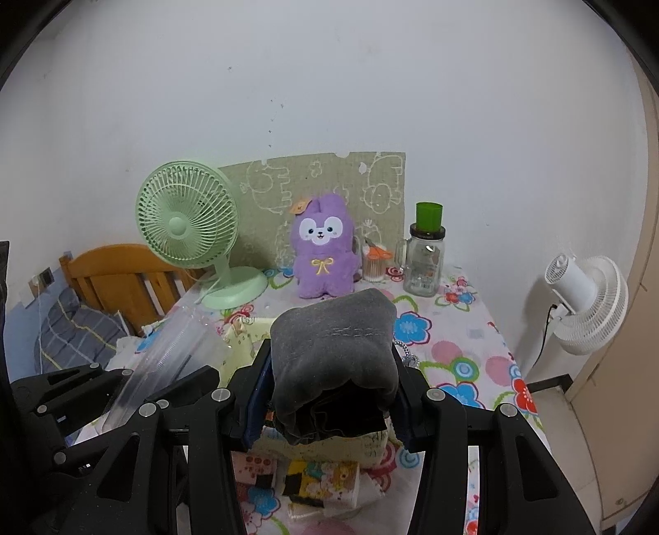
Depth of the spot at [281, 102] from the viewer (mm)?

455 mm

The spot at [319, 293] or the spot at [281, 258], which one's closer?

The spot at [319, 293]

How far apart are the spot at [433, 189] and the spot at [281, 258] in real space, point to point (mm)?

415 mm

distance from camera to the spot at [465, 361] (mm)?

342 mm

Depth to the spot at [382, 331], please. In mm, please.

90 mm

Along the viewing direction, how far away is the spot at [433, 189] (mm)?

522 mm

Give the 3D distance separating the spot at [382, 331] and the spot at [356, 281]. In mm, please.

485 mm

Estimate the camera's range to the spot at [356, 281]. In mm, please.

573 mm

